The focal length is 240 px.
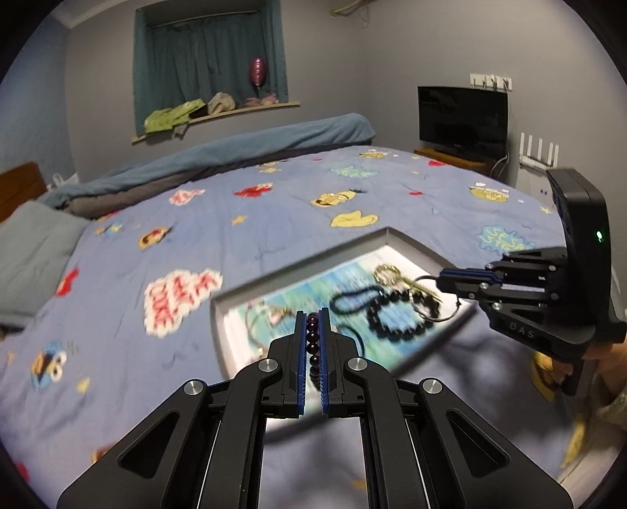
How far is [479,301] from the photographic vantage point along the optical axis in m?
0.153

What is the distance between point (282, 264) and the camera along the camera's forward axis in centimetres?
38.6

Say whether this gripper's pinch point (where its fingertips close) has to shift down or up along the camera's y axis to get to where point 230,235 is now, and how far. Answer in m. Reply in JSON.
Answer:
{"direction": "up", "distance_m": 0.085}

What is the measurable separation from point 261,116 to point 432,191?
1.963m

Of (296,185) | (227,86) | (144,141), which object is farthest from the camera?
(227,86)

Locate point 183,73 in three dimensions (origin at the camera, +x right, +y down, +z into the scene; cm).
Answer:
(-139.7, -199.1, 171.8)

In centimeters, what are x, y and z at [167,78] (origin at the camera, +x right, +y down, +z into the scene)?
(-156.5, -193.6, 167.2)

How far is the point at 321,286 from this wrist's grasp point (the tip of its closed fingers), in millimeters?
200

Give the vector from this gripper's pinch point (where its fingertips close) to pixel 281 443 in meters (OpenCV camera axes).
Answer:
(-0.028, 0.128, 0.035)

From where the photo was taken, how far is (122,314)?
30.6cm

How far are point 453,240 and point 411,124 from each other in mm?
1765

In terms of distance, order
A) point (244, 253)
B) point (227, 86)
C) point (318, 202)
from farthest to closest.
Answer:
point (227, 86)
point (318, 202)
point (244, 253)

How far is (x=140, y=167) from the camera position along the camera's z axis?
863 millimetres

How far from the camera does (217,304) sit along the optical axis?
0.970 ft

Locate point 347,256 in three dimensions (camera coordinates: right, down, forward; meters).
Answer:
(0.051, -0.004, 0.362)

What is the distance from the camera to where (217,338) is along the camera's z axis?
24.6 centimetres

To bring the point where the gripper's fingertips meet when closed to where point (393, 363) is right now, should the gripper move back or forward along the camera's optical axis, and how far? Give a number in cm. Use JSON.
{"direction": "forward", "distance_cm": 9.1}

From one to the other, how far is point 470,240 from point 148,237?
75.0 cm

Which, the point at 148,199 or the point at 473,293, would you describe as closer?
the point at 473,293

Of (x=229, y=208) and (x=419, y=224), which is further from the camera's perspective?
(x=229, y=208)

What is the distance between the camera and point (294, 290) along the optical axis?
33.2cm

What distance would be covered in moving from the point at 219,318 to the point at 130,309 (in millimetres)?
193

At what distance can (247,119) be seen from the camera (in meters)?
1.905

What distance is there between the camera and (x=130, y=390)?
19.9 cm

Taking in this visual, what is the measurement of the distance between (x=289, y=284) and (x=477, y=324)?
0.254m

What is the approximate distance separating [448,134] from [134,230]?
1.794 metres
